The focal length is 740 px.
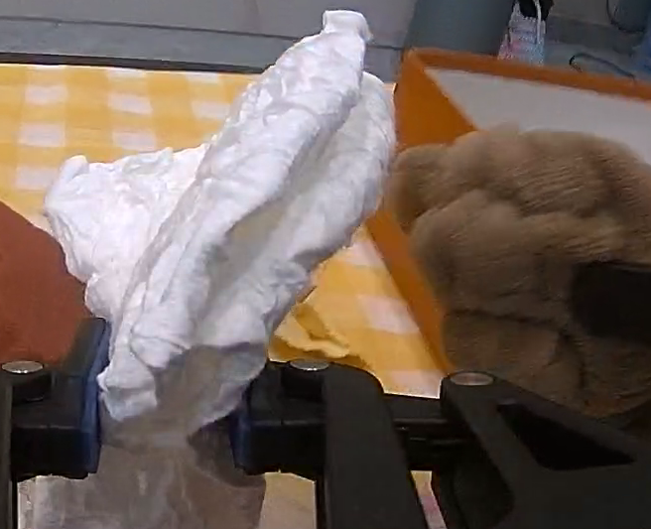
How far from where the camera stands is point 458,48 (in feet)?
5.75

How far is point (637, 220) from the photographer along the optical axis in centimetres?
18.5

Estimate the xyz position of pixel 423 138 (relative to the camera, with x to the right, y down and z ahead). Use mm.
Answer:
(55, -67, 404)

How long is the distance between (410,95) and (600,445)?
14.05 inches

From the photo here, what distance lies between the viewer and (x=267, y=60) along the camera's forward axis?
1.68m

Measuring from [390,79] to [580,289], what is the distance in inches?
65.27

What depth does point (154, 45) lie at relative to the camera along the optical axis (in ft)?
5.19

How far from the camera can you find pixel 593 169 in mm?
187

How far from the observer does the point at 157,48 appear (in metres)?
1.57

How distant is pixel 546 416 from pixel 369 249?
0.38 m

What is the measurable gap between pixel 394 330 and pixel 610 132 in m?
0.24

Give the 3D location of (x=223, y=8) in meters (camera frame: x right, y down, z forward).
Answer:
(-0.233, -0.609, 1.693)

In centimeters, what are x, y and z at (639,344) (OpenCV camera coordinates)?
(8.3, 2.3, 18.2)

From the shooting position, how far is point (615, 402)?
201mm

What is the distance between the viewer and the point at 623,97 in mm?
504

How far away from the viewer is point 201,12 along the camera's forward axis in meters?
1.68
